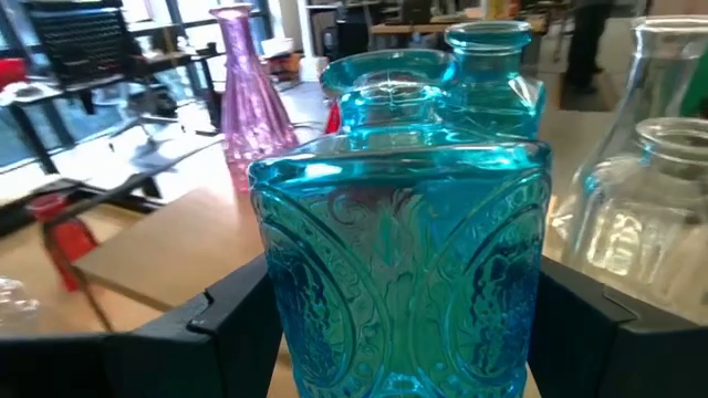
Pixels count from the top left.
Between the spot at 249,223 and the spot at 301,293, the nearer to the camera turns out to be the spot at 301,293.
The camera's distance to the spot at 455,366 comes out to 7.2 centimeters.
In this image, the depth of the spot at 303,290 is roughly 7.3 centimeters.
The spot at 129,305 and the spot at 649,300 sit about 47.6 centimeters from each other.
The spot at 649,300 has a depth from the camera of 15.0 centimeters.
